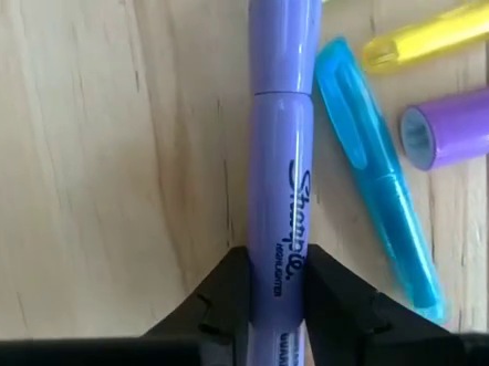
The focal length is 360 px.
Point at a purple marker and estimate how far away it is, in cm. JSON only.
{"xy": [284, 20], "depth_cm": 7.4}
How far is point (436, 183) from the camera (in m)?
0.093
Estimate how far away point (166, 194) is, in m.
0.092
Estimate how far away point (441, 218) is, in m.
0.095
